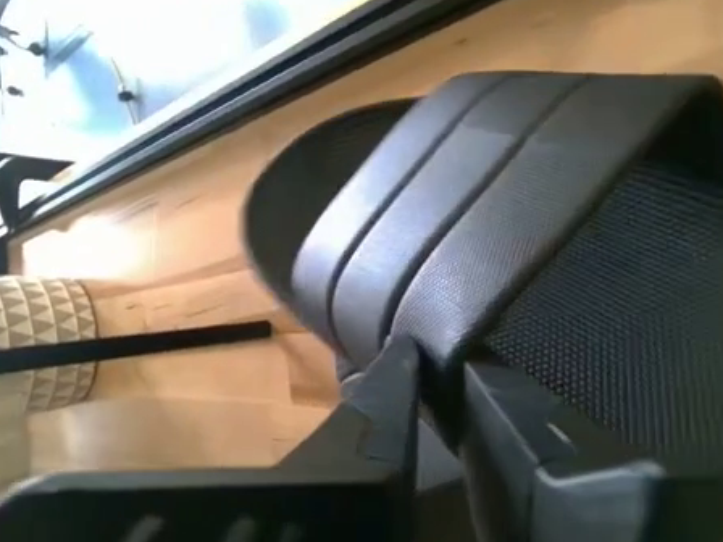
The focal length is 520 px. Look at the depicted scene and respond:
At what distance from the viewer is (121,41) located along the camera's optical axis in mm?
2375

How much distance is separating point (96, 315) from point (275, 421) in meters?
0.270

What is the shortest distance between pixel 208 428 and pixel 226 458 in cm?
2.7

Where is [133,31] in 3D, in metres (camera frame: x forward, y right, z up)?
(2.311, -0.988, 1.041)

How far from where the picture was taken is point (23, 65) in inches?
117.84

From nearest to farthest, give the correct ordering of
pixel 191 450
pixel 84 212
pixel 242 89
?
pixel 242 89, pixel 191 450, pixel 84 212

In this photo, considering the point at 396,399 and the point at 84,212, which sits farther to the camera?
the point at 84,212

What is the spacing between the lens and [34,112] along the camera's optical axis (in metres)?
2.995

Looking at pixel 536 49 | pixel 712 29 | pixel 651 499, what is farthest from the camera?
pixel 536 49

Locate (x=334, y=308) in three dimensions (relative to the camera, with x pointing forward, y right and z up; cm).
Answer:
(13.1, -0.6, -0.9)

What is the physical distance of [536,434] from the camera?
6.4cm

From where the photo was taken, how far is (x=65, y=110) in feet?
9.050

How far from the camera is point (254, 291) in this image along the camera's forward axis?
0.346 metres

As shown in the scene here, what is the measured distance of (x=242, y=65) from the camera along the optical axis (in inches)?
13.10

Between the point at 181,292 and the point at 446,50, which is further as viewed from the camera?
the point at 181,292

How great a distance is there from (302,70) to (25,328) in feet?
1.138

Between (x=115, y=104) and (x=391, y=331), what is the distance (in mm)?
2651

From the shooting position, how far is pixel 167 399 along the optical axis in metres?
0.419

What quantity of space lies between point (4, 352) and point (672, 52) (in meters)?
0.293

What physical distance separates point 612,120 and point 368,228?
60 millimetres

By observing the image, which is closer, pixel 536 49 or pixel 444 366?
pixel 444 366

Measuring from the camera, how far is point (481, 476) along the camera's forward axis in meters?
0.077

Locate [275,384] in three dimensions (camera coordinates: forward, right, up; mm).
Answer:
(332, -54, -71)
